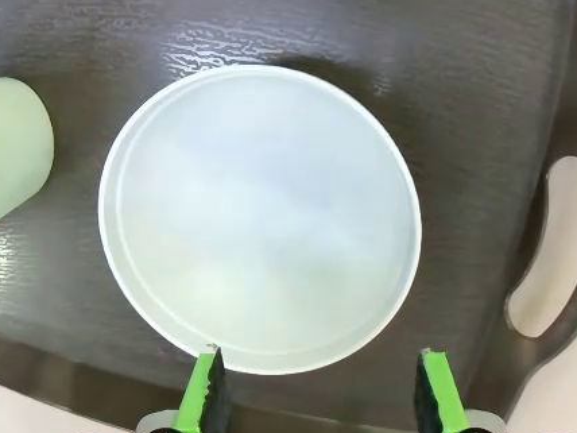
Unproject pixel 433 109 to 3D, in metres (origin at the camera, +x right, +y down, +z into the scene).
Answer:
(0.059, -0.044, 0.193)

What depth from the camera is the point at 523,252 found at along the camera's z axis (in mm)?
205

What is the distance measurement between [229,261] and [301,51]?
3.70 inches

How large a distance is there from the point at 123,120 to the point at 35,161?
0.152 feet

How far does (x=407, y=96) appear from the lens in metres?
0.193

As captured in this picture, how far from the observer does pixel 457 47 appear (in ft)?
0.600

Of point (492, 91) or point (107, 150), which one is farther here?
point (107, 150)

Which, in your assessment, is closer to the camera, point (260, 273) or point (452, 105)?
point (452, 105)

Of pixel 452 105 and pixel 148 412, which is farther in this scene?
pixel 148 412

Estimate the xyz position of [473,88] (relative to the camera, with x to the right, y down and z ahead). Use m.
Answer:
(0.075, -0.053, 0.187)

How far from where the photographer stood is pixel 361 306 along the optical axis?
7.13 inches

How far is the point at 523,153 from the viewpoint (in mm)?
193

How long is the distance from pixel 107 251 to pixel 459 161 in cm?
14.6

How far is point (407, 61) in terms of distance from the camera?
7.41 inches

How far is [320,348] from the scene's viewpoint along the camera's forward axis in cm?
18.2

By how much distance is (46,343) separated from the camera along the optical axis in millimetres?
273

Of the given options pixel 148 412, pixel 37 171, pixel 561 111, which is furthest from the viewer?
pixel 148 412

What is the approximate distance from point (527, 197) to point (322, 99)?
0.108 meters

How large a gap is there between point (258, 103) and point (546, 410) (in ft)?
0.747

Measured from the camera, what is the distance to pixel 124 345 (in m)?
0.261

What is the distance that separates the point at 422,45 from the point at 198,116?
0.093 meters

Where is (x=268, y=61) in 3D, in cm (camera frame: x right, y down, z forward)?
(-0.8, -6.4, 19.6)

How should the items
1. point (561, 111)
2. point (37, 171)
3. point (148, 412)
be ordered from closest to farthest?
point (561, 111), point (37, 171), point (148, 412)
